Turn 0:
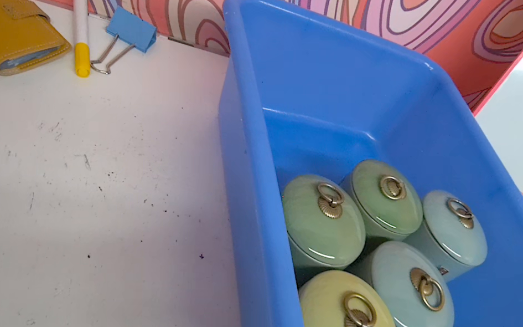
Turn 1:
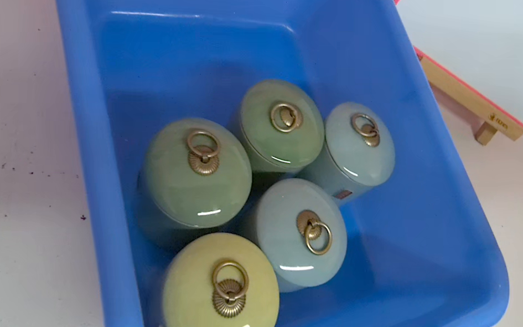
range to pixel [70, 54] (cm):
22
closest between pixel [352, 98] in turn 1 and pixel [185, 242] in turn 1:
pixel [185, 242] in turn 1
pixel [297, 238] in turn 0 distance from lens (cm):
28
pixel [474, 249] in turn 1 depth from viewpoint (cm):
31
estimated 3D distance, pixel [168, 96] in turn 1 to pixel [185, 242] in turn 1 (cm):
16
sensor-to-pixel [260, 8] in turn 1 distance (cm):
45
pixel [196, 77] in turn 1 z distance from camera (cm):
40
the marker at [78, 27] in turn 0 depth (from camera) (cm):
42
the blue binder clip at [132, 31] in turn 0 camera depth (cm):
46
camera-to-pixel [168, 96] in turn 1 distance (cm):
38
